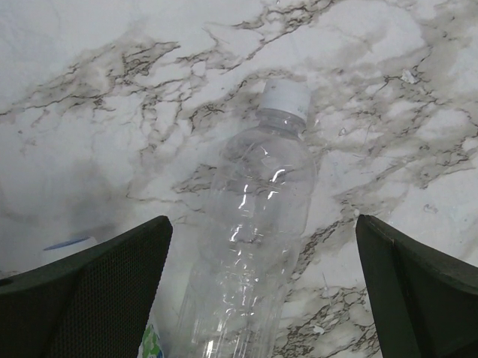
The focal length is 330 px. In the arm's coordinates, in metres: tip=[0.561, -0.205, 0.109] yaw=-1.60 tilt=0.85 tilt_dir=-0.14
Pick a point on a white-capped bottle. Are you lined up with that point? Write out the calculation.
White-capped bottle: at (263, 183)
Where the gripper would land if it went straight down: (253, 203)
Gap right in the image ≈ 0.008 m
Gap up in the image ≈ 0.015 m
Image right, in the arm's axes = (cos(yaw), sin(yaw)) = (cos(-1.60), sin(-1.60)) = (-0.029, -1.000)
Image up, in the arm's axes = (-sin(yaw), cos(yaw)) = (1.000, -0.029)
Move = gap right * image right + gap up * image up = 0.008 * (-0.029, -1.000) + 0.015 * (1.000, -0.029) = (0.015, -0.008) m
Goal = tip + move = (0.561, -0.205) + (0.015, -0.008) = (0.576, -0.213) m
Distance to move = sqrt(0.015^2 + (-0.008)^2) = 0.017 m
Lined up (within 0.02 m)? 0.017 < 0.02, so yes
